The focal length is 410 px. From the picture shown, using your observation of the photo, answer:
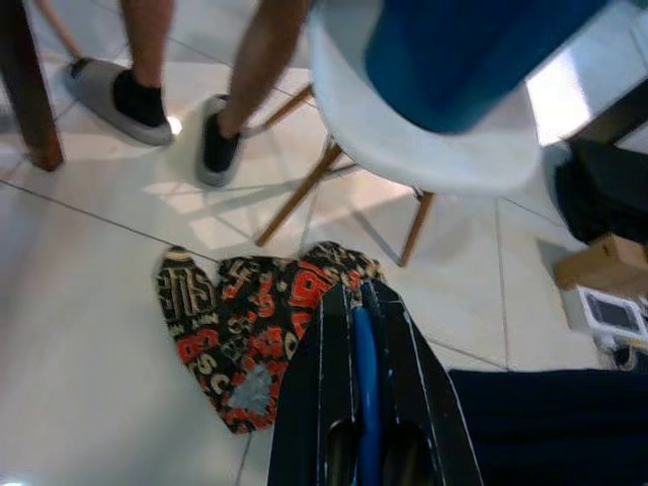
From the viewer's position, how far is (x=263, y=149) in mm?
1005

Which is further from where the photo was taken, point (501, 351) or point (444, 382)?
point (501, 351)

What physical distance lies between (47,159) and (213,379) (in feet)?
1.64

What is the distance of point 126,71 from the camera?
0.83 m

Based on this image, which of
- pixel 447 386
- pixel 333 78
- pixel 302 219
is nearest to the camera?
pixel 447 386

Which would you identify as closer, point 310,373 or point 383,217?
point 310,373

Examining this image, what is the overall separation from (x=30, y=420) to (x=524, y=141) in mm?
917

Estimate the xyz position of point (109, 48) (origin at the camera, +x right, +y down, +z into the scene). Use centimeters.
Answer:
(-51.2, -46.1, 96.9)

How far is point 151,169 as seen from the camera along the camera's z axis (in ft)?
2.84

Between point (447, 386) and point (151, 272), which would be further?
point (151, 272)

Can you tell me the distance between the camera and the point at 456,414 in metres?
0.07

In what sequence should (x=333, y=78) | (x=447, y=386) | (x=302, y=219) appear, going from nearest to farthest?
(x=447, y=386) → (x=333, y=78) → (x=302, y=219)

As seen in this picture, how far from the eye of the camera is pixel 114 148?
0.85m

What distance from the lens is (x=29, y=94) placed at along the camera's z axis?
0.63 m

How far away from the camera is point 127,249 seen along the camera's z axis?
0.77 meters

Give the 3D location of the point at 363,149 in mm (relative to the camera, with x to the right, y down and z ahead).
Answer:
(53, -131, 580)

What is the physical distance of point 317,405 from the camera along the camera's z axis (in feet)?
0.22

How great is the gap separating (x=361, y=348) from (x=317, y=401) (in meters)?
0.01

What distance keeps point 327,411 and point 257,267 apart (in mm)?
759

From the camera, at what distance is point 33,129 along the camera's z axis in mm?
686

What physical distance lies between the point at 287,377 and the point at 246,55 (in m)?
0.73

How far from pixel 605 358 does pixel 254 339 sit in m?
0.99

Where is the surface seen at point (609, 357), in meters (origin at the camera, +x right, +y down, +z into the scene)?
(0.781, 0.319, 1.129)
